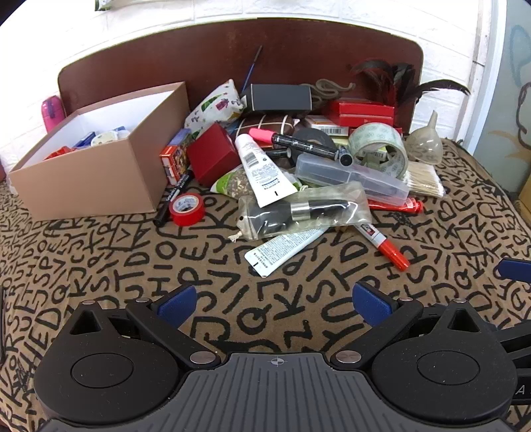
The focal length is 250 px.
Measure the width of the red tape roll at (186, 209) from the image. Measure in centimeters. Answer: 4.6 cm
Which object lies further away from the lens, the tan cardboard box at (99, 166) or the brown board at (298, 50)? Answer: the brown board
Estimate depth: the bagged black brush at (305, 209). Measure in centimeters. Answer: 28.2 cm
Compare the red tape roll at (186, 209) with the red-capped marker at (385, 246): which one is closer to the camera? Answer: the red-capped marker
